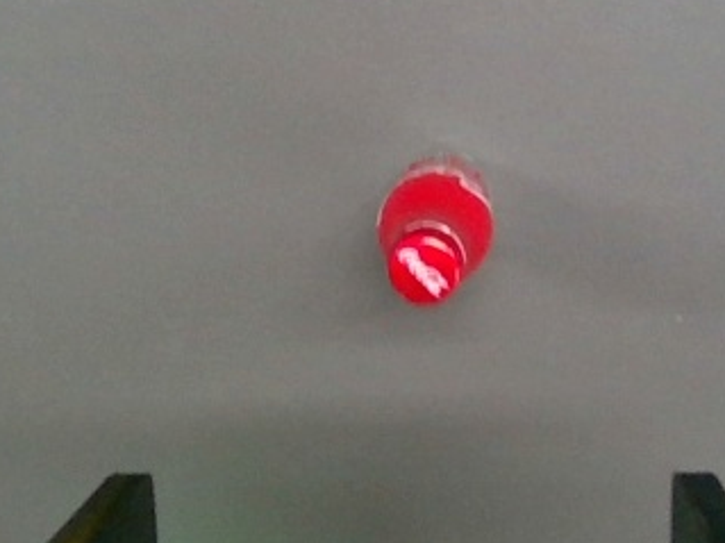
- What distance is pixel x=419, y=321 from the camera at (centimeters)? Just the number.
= 52.1
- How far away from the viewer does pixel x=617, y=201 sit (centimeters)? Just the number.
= 49.2
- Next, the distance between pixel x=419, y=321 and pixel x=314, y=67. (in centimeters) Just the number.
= 16.0
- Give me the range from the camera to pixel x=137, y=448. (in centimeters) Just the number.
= 55.9
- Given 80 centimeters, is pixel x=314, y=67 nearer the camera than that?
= Yes
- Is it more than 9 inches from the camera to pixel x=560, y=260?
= Yes
